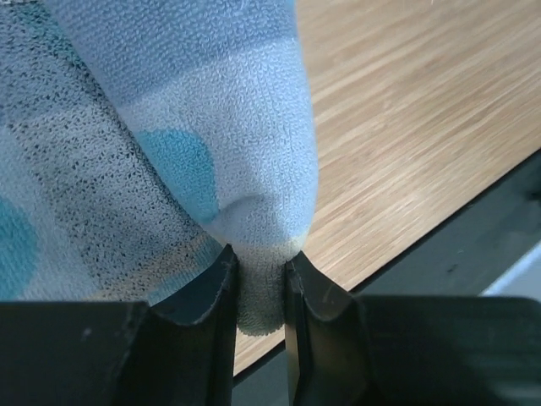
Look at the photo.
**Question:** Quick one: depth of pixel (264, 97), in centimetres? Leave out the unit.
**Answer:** 10.9

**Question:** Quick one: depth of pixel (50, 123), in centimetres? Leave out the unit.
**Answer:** 11.2

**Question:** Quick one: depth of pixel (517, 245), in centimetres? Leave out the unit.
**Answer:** 30.9

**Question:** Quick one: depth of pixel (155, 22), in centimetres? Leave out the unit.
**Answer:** 10.3

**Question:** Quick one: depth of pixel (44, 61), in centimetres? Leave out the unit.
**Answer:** 10.5

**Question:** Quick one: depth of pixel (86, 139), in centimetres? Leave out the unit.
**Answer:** 11.8

